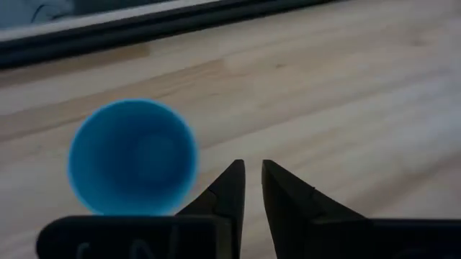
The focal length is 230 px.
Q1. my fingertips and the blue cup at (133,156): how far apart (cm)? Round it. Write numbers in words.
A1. Sixteen centimetres

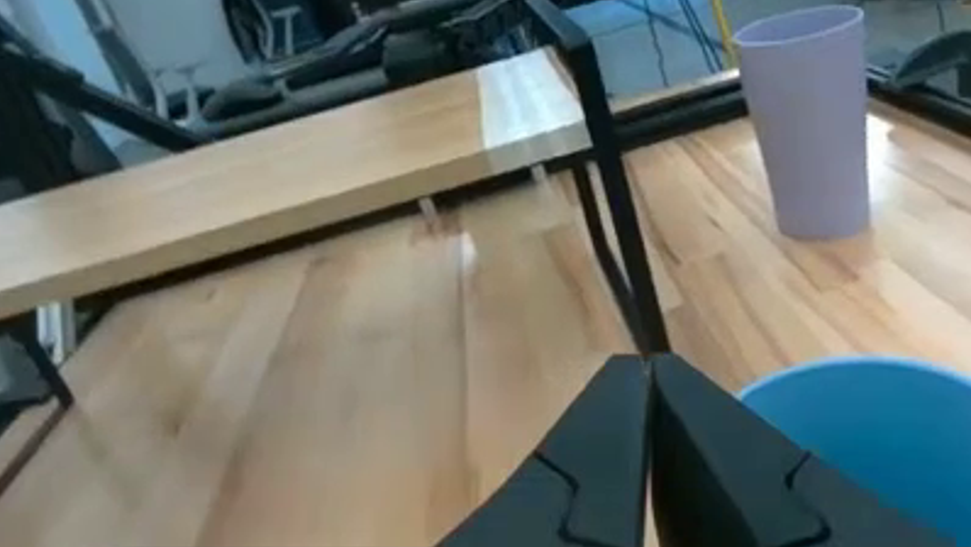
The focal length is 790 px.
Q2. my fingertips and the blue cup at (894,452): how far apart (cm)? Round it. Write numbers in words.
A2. Fourteen centimetres

